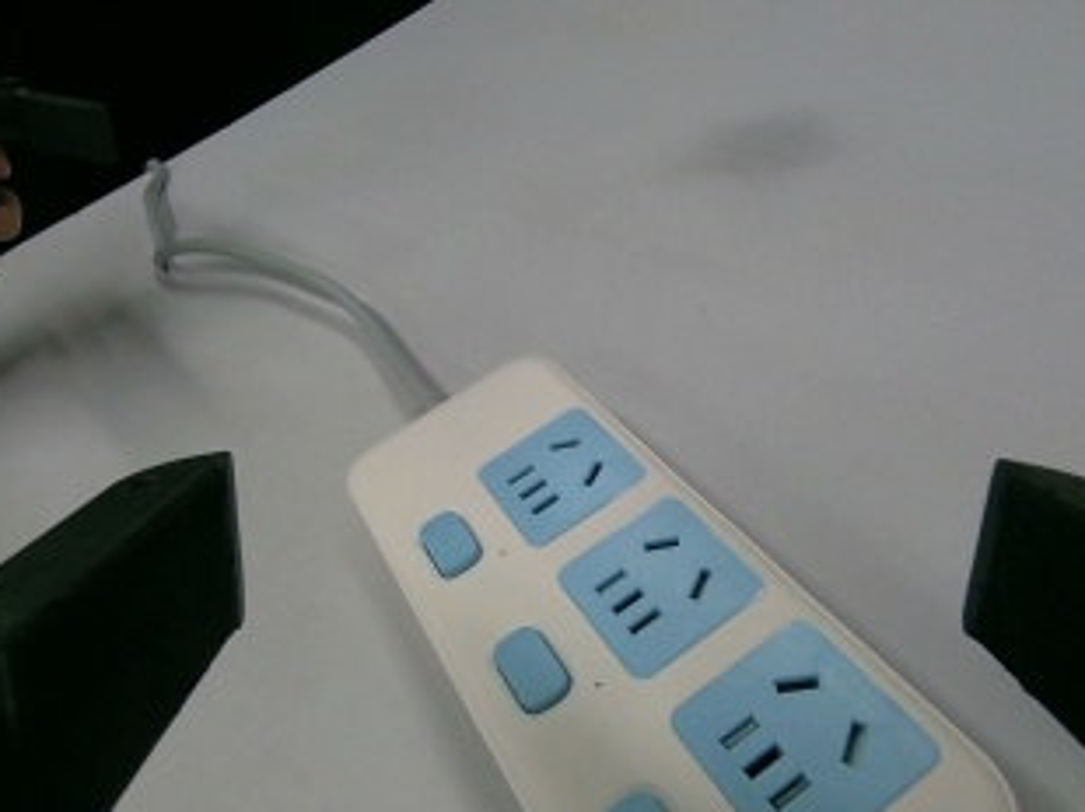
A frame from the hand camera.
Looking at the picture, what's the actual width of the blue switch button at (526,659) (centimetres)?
1.2 centimetres
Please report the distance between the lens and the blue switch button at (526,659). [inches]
6.3 inches
